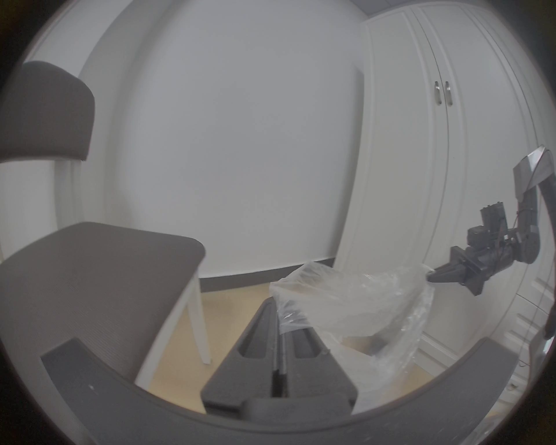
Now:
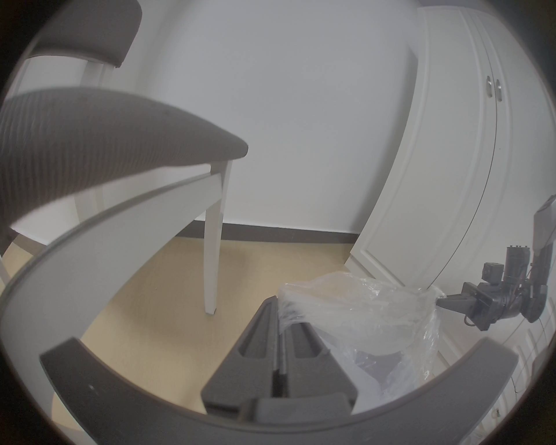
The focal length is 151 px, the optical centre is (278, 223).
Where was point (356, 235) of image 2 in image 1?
[333, 258]
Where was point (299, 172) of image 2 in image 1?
[266, 219]
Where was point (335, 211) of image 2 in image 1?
[308, 244]
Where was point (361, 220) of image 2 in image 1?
[335, 243]
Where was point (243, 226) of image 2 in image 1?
[224, 276]
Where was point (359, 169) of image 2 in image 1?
[323, 201]
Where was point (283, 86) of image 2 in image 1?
[237, 144]
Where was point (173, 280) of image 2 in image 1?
[170, 338]
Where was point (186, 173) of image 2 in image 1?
hidden
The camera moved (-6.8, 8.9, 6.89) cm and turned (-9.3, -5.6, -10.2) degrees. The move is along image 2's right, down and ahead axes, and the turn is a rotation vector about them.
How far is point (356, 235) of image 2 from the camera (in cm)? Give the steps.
Same point in image 1: (333, 258)
Lens distortion: too large to triangulate
Depth ≈ 104.0 cm
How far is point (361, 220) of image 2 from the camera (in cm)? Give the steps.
Same point in image 1: (335, 243)
Lens distortion: too large to triangulate
Depth ≈ 98.9 cm
